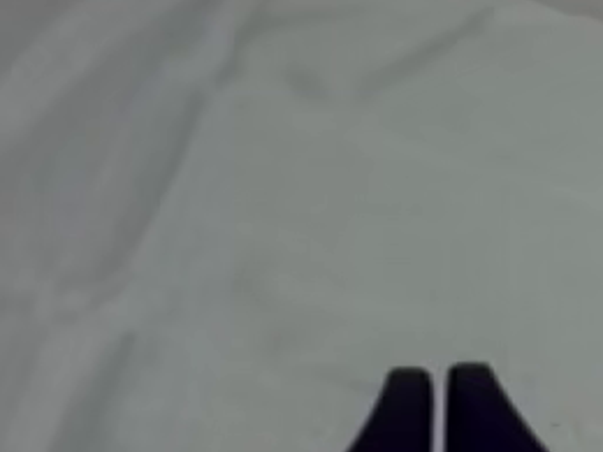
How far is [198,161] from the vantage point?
43.8 cm

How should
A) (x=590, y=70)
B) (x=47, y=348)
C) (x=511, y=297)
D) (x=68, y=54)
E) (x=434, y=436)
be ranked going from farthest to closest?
(x=590, y=70) → (x=68, y=54) → (x=511, y=297) → (x=47, y=348) → (x=434, y=436)

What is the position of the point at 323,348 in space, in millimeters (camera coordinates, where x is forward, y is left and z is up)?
(362, -9, -50)

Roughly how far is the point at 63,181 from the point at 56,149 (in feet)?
0.078

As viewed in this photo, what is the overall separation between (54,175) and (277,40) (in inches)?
6.88

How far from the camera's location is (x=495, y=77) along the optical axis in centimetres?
54.1

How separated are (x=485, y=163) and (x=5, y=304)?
26.0 centimetres

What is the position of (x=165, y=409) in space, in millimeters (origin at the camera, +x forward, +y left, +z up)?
(328, 51, -68)

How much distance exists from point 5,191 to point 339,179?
0.163 metres

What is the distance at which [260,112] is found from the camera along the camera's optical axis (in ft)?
1.559

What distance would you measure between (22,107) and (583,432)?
1.028 feet

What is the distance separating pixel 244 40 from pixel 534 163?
7.24 inches

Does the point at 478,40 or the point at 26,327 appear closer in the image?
the point at 26,327

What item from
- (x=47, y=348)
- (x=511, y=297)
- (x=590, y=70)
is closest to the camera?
(x=47, y=348)

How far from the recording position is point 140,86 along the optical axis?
475 mm

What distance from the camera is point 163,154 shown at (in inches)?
17.23

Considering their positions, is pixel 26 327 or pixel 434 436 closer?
pixel 434 436

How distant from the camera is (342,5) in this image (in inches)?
22.63

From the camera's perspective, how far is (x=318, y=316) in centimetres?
37.4

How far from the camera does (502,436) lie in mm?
94

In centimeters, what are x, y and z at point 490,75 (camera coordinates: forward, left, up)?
(54.4, -11.7, 9.4)

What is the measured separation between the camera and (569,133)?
0.511 meters

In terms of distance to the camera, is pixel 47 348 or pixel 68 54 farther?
pixel 68 54
